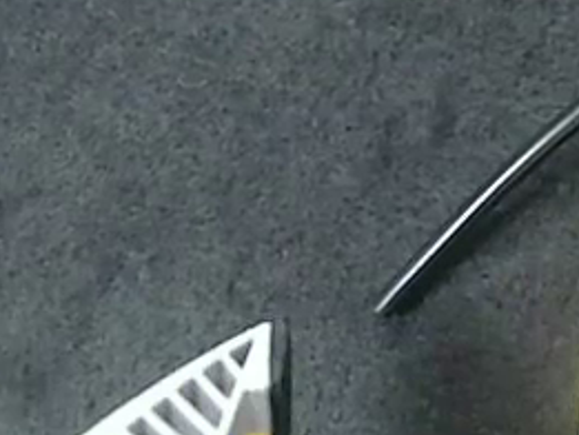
Out of the spot at <58, 107> and the spot at <484, 187>, closest to the camera is the spot at <484, 187>.
The vector from the spot at <83, 365> to the spot at <395, 127> has a length of 59 mm.
The spot at <311, 18> appears at a camera distance of 151 mm.
The distance of the spot at <21, 347> from the spot at <311, 18> is about 67 mm.
